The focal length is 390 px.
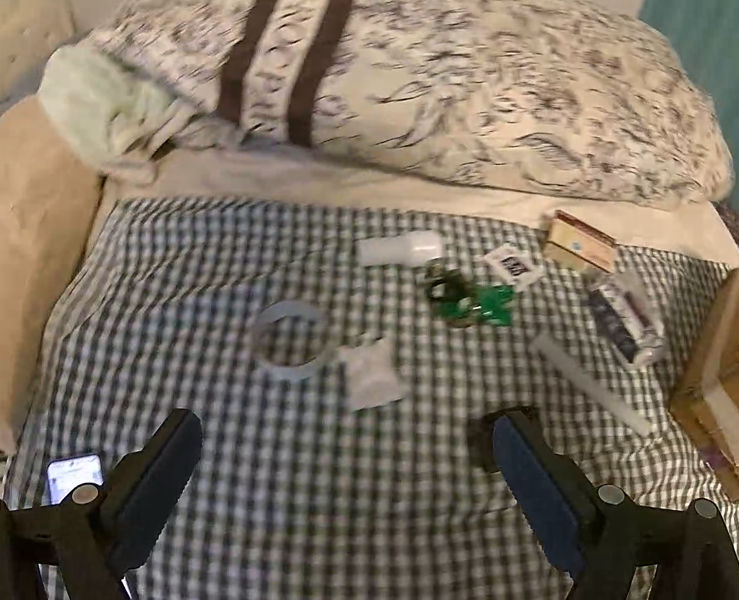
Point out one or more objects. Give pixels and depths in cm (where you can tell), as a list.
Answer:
- crumpled tissue (371, 377): 38.0 cm
- tape ring (291, 341)
- white bottle (399, 248): 44.4 cm
- lit phone (76, 477)

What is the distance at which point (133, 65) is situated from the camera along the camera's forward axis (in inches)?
17.04

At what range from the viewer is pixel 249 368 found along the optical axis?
1.235ft

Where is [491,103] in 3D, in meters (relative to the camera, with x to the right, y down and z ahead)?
(0.156, -0.248, 0.428)

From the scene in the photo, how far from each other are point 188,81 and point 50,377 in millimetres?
439

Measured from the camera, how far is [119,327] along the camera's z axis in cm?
38.3

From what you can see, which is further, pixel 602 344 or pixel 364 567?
pixel 602 344

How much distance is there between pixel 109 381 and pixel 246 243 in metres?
0.233

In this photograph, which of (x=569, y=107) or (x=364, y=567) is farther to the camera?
(x=569, y=107)

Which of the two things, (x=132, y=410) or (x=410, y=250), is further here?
(x=410, y=250)

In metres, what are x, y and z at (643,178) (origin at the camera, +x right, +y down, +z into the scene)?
(0.408, -0.179, 0.446)

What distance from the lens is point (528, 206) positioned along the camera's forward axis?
1.696ft

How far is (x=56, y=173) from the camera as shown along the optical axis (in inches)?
15.71

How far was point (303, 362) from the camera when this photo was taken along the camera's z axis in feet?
1.262

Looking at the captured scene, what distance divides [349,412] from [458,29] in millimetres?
483

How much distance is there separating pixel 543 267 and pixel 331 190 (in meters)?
0.301

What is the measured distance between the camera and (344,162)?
538 mm

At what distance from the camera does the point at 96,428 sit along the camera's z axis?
322 mm
